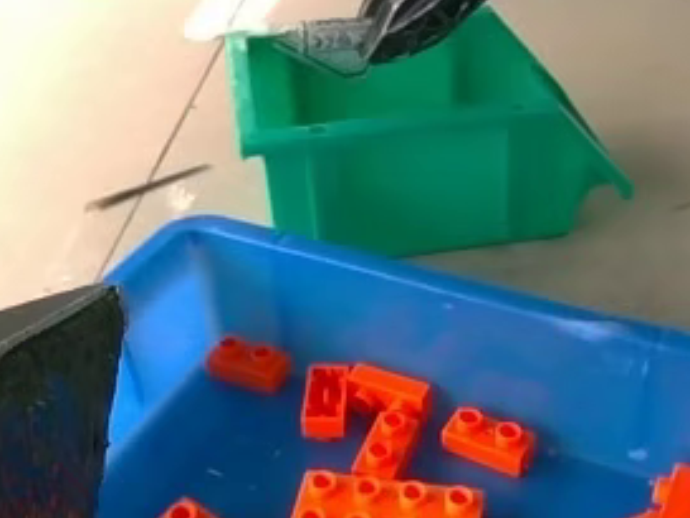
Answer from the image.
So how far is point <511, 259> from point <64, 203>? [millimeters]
Close to 213 mm.

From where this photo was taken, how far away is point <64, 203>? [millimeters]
479 mm, roughly.

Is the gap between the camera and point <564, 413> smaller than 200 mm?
no

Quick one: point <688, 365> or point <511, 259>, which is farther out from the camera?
Point <511, 259> sits farther back.

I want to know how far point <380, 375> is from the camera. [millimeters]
About 342 mm.

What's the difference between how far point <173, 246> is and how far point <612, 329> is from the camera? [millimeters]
Point <173, 246> sits 52 mm further back.

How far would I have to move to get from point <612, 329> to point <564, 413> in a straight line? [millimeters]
37 mm

